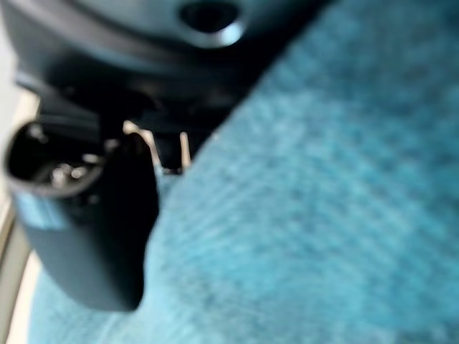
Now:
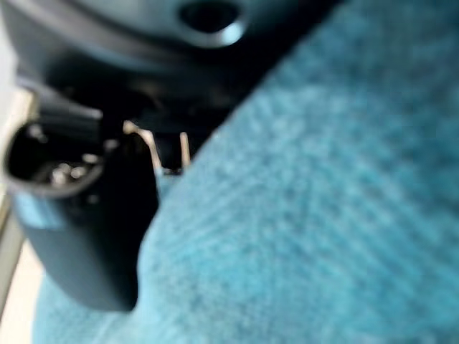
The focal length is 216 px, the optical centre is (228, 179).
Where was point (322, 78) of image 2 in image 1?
moved
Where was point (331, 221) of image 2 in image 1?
moved
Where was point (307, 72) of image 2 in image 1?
moved
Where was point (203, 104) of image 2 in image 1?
on the gripper
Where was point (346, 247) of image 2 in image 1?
moved
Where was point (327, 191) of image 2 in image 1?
moved
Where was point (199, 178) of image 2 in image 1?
moved
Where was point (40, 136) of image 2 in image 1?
on the gripper
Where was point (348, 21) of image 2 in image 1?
moved
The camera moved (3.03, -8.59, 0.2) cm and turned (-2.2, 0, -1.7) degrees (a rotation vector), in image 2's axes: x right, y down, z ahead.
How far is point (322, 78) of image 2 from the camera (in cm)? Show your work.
In image 1: it moved, so can't triangulate
Depth ≈ 4.5 cm
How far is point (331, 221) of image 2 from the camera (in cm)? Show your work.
In image 1: it moved, so can't triangulate
Depth ≈ 4.6 cm
